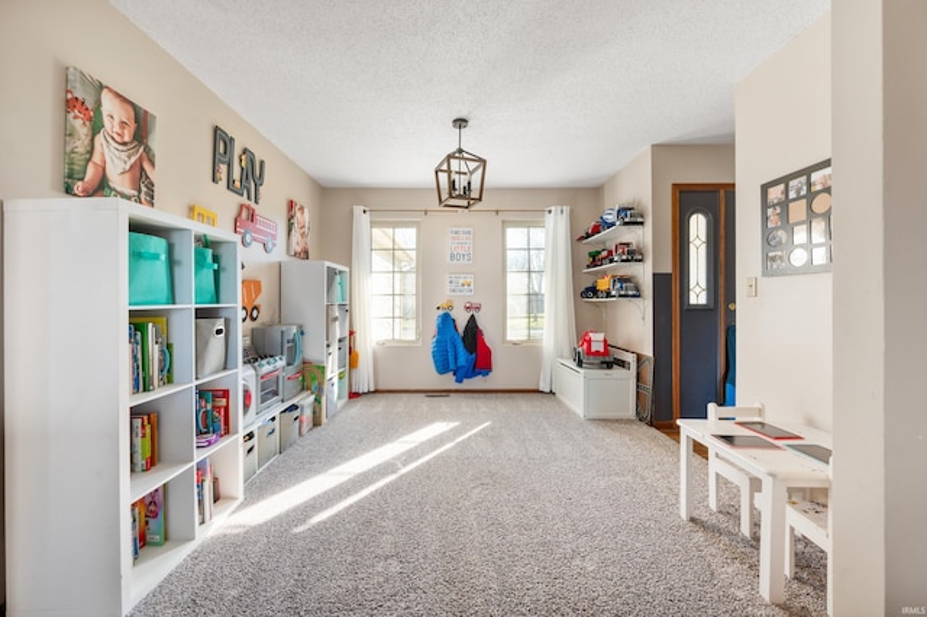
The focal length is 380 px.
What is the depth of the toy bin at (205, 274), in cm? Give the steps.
Edge pixels: (206, 246), (206, 304)
Physical size ≈ 29.1 cm
Size in pixels = 304 − 246 = 58 px
Depth = focal length × physical size / size in pixels = 380 × 29.1 / 58 = 190.7 cm
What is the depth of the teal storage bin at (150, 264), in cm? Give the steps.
Edge pixels: (148, 234), (149, 305)
Physical size ≈ 29.0 cm
Size in pixels = √((149 − 148)² + (305 − 234)²) = 71 px
Depth = focal length × physical size / size in pixels = 380 × 29.0 / 71 = 155.2 cm
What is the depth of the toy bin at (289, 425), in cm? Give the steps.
Edge pixels: (290, 405), (289, 447)
Physical size ≈ 34.0 cm
Size in pixels = √((290 − 289)² + (447 − 405)²) = 42 px
Depth = focal length × physical size / size in pixels = 380 × 34.0 / 42 = 307.6 cm
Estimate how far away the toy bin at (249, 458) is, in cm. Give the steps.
Edge pixels: (249, 431), (250, 479)
Physical size ≈ 31.9 cm
Size in pixels = √((250 − 249)² + (479 − 431)²) = 48 px
Depth = focal length × physical size / size in pixels = 380 × 31.9 / 48 = 252.5 cm
